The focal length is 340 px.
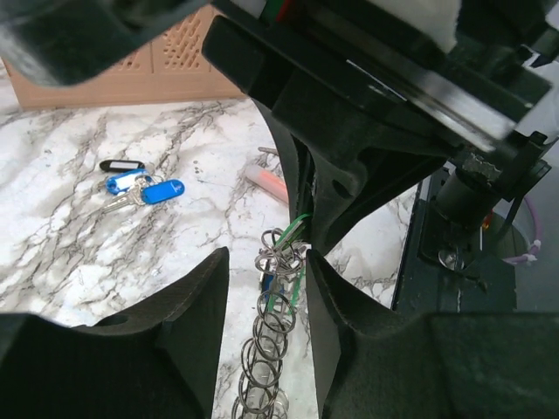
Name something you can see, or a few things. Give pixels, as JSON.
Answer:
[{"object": "keyring", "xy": [263, 367]}]

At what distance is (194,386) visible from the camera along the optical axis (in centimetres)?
9.0

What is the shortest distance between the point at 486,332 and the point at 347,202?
0.270 feet

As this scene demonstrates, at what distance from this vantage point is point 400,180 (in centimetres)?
14.3

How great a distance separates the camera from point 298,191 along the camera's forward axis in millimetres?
140

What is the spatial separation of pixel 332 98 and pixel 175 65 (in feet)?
1.552

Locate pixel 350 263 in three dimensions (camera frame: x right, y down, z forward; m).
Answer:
(0.073, 0.053, 0.368)

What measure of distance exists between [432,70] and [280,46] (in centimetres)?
3.0

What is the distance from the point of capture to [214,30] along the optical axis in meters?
0.080

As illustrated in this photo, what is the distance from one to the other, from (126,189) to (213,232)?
0.359 feet

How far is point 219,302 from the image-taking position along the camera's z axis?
0.414ft

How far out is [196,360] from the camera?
0.093 metres

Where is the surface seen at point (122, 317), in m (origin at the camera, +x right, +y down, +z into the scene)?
(-0.036, 0.023, 0.077)

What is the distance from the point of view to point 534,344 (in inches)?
1.24

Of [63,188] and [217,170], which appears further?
[217,170]

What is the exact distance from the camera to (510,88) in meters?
0.060

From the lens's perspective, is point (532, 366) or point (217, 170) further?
point (217, 170)

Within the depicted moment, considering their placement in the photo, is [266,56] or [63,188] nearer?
[266,56]
